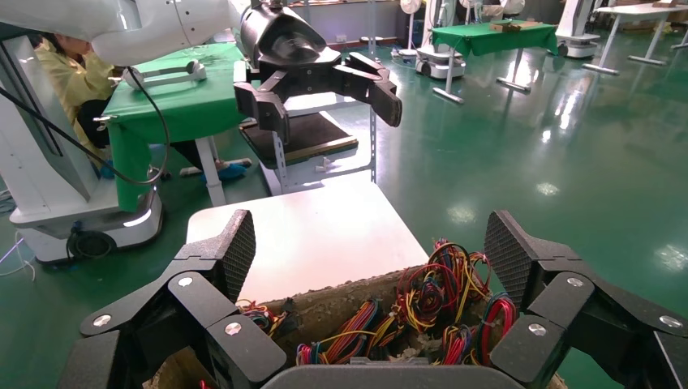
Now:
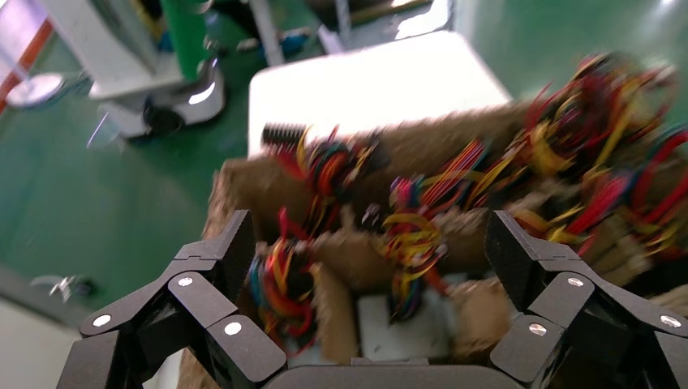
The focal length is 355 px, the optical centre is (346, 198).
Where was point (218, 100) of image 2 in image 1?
[154, 224]
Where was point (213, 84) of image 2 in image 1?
[151, 210]
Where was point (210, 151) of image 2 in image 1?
[138, 276]
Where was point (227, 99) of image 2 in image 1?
[164, 222]
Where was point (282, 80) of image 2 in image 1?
[219, 219]
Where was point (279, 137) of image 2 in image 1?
hidden
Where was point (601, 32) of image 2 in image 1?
[493, 172]
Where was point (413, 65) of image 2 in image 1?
[336, 208]
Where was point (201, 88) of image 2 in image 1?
[138, 214]
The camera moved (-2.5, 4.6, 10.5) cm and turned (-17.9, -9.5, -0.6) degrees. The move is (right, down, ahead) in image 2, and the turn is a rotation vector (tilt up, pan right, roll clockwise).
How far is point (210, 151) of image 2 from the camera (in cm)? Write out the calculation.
Same point in image 1: (138, 276)
Lens distortion: small
With the camera's turn undone = (138, 276) rotated by (17.9, 9.5, 0.6) degrees = (213, 160)
Parallax in y = 160 - 151 = 9 px, too small to triangulate
Depth by eye ≈ 182.8 cm
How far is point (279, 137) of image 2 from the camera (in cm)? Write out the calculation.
Same point in image 1: hidden, so can't triangulate
Depth by eye ≈ 33.6 cm
